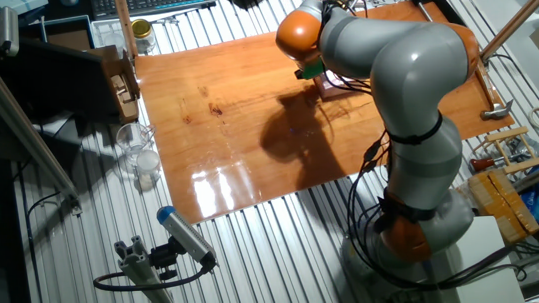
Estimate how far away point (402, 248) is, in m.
0.957
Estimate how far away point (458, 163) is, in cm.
90.2
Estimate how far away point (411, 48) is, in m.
0.791
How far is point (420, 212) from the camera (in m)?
0.923
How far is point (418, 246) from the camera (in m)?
0.948
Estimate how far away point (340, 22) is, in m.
0.986
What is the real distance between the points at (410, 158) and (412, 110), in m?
0.132
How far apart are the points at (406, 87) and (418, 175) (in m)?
0.215
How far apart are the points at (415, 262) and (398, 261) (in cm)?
3.5
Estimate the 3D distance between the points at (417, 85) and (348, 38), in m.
0.218
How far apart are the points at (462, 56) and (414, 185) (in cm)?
27.3
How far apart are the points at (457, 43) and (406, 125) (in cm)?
16.7
